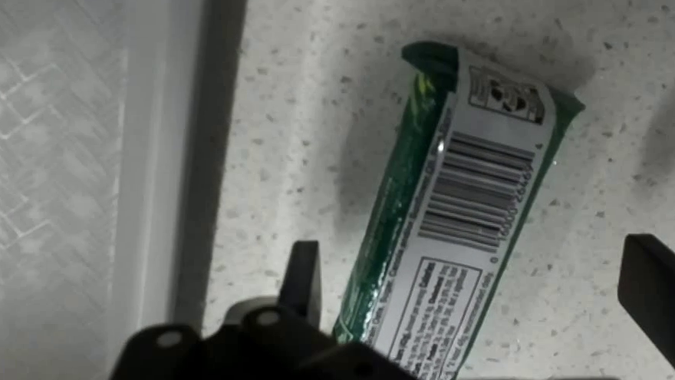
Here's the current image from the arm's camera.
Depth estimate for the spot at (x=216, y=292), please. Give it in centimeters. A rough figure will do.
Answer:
18
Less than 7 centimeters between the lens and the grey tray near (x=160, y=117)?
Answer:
No
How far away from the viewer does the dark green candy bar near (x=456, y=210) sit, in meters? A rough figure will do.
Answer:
0.16
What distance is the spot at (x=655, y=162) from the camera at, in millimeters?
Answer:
178
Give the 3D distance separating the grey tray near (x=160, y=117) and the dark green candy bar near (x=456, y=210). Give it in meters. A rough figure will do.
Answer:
0.08
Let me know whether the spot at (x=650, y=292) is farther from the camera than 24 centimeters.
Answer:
No
